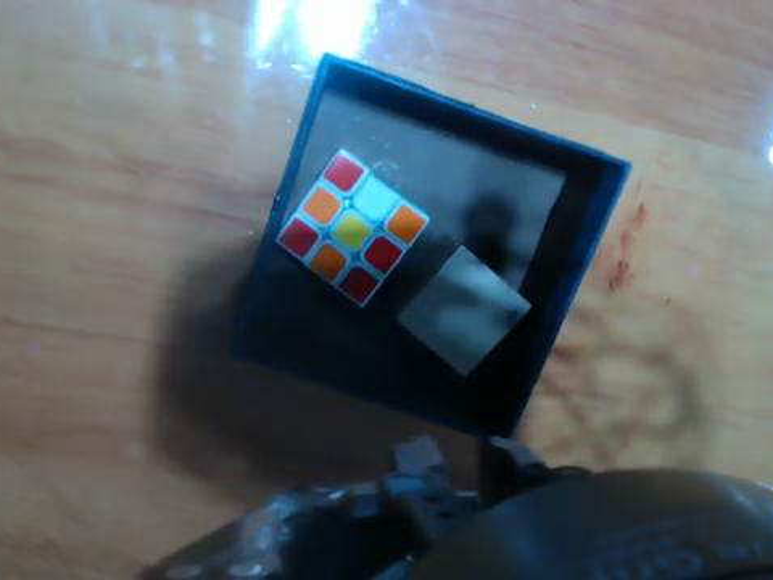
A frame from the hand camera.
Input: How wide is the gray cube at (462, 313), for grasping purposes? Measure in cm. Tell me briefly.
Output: The gray cube at (462, 313): about 4.6 cm.
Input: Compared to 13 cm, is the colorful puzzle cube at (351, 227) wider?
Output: no
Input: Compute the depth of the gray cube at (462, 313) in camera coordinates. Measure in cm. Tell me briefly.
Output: Around 36.5 cm.
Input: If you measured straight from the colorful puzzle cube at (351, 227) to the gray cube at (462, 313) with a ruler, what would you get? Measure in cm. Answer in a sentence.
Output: It's about 7.2 cm.
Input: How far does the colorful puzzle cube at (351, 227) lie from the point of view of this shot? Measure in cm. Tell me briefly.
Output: About 34.8 cm.
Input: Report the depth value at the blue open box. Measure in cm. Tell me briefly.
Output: Somewhere near 40.8 cm.
